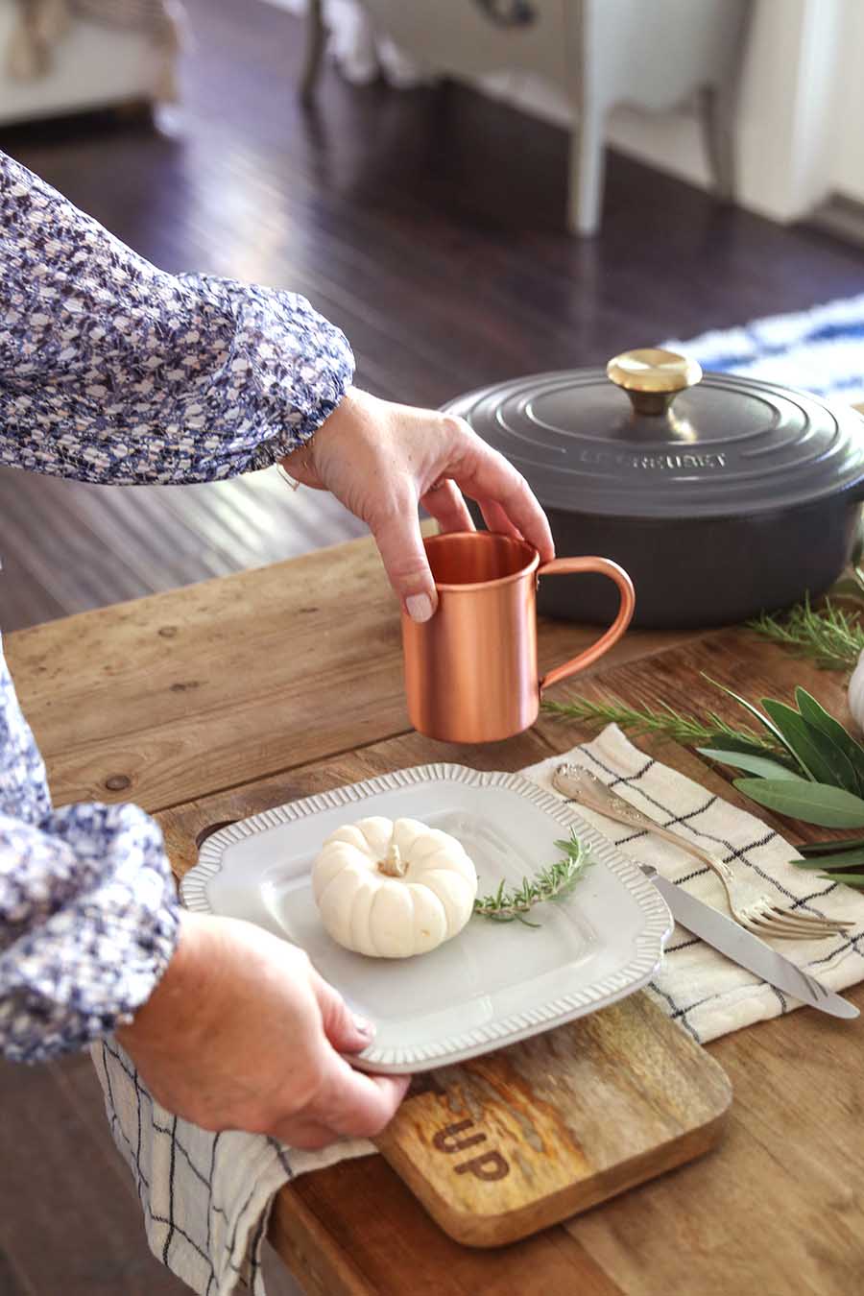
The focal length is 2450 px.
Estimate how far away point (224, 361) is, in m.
1.28
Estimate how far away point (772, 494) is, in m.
1.43
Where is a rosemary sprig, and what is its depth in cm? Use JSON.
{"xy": [662, 723], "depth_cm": 137.0}
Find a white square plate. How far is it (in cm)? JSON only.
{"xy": [469, 963], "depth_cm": 114.7}
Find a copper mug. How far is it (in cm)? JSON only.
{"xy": [490, 637], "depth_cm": 129.6}
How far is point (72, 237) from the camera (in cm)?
124.4
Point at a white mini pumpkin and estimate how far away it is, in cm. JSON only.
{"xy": [393, 887], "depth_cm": 113.5}
